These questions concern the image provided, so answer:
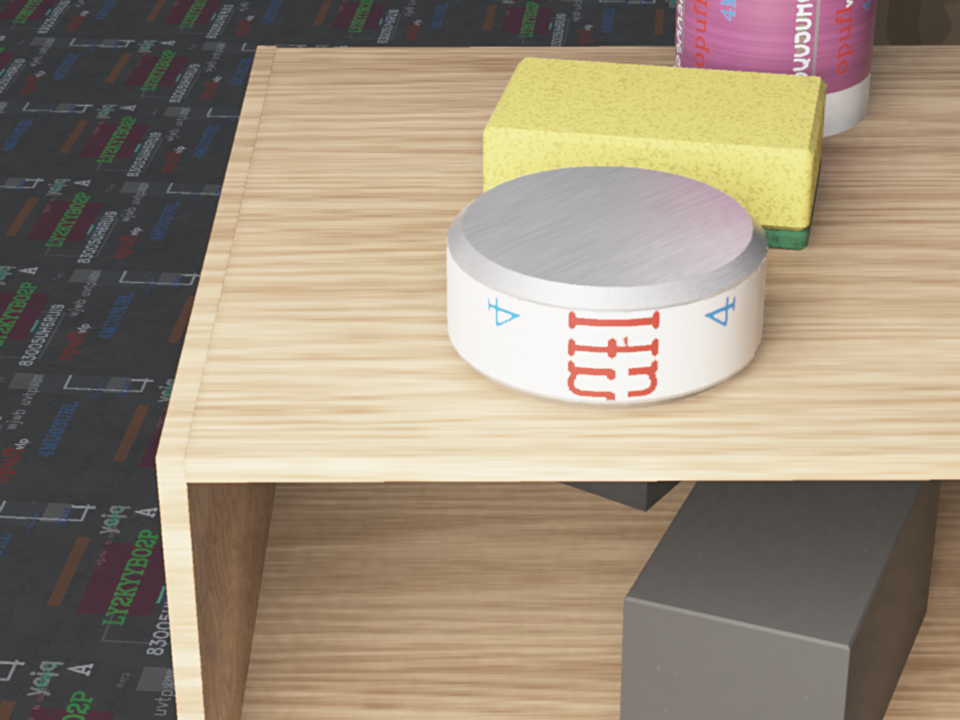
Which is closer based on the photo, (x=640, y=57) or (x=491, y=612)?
(x=491, y=612)

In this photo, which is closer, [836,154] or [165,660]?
[836,154]

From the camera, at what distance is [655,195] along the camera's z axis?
612 millimetres

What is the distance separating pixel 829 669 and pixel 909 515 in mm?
73

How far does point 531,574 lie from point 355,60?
0.195m

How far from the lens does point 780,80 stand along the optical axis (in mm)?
697

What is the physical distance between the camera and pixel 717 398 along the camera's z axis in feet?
1.916

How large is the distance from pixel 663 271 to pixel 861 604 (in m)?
0.117

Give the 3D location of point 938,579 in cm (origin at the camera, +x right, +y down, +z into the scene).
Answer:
(15.3, 7.3, 75.1)

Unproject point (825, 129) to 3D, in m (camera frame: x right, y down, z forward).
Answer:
(0.113, -0.076, 0.737)

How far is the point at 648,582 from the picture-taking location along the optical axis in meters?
0.628

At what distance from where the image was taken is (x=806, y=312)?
0.627m

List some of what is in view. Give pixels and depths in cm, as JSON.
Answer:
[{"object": "box", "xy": [780, 601], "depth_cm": 62.0}]

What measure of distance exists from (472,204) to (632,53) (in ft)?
0.719

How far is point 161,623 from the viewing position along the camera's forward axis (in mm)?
2741

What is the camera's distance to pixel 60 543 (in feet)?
9.515

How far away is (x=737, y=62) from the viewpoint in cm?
72.6
